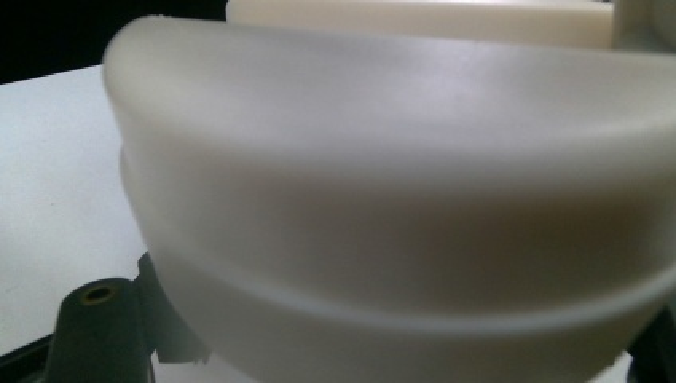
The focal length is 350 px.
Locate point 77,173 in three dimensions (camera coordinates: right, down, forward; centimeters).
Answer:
(-16.4, -1.1, 21.7)

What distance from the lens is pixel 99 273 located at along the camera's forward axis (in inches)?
6.17

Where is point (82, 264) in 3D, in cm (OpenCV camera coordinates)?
(-11.9, 3.4, 16.1)

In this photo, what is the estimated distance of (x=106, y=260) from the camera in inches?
6.39

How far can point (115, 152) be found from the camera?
0.238 metres

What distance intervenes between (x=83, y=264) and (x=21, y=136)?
0.163 meters

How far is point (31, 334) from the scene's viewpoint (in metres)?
0.133

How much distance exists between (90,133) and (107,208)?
10.4 centimetres

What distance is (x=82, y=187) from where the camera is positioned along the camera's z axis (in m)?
0.206

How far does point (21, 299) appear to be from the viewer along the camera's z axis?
0.145 meters

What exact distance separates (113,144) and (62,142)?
0.038 metres

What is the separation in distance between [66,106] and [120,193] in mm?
159

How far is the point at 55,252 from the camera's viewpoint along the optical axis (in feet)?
0.543

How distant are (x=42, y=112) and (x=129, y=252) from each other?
0.686 ft

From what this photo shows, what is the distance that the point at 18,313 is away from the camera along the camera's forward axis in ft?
0.459

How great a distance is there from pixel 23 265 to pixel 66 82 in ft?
0.852

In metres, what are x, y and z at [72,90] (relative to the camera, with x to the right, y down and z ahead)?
(-0.248, -0.095, 0.322)

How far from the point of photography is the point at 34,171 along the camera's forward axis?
0.716 feet
